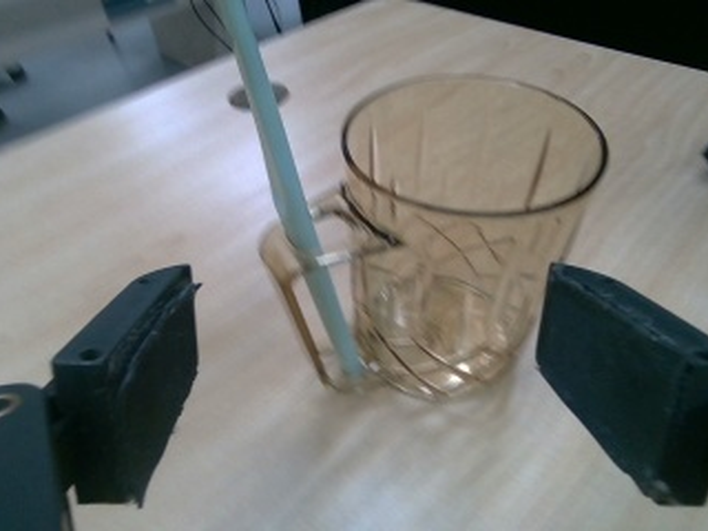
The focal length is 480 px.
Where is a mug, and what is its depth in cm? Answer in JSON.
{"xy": [476, 222], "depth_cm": 12.2}
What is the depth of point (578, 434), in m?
0.177
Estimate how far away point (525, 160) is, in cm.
17.2
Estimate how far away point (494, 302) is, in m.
0.148
